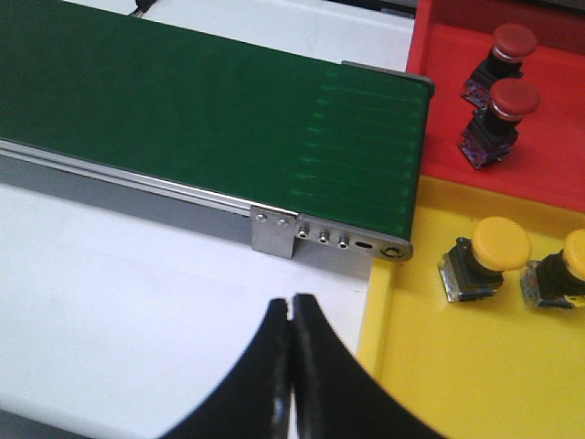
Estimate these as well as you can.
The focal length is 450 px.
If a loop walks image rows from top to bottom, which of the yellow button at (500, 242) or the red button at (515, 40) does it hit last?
the yellow button
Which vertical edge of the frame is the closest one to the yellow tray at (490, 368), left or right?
right
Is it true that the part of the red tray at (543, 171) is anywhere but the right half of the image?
no
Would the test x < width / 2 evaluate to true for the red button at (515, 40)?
no
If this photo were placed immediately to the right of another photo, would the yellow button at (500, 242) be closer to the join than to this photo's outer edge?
no
